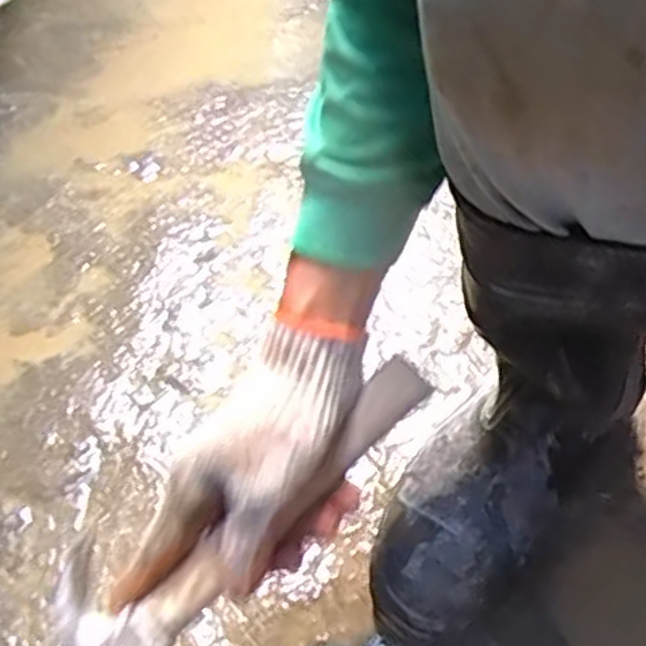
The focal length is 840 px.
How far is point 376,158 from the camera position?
16.89 inches

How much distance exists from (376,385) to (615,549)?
0.827 feet

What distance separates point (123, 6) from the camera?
3.478ft

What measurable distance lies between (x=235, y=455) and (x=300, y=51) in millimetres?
680

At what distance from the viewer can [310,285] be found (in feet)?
1.45

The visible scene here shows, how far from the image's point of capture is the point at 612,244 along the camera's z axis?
1.074 ft

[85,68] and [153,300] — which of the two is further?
[85,68]

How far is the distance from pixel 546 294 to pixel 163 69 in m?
0.71

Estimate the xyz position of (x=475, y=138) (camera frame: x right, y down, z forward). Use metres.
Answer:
(0.049, -0.059, 0.261)

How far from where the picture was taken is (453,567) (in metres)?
0.53

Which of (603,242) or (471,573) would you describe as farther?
(471,573)

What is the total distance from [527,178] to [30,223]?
63.8 cm

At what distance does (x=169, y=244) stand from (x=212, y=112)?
193 millimetres

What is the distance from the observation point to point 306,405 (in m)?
0.44

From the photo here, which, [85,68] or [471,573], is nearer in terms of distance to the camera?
[471,573]

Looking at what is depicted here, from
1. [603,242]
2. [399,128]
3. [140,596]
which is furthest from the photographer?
[140,596]

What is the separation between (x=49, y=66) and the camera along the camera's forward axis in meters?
0.97

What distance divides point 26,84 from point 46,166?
14.4cm

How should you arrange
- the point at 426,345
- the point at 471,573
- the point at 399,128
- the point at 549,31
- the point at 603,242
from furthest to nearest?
the point at 426,345 → the point at 471,573 → the point at 399,128 → the point at 603,242 → the point at 549,31

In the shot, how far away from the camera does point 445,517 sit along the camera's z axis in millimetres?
550

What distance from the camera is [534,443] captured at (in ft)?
1.76

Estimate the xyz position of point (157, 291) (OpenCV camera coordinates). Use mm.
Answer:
(-142, -28, 756)

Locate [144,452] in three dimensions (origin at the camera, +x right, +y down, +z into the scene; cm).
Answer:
(-13.1, 9.7, 65.7)
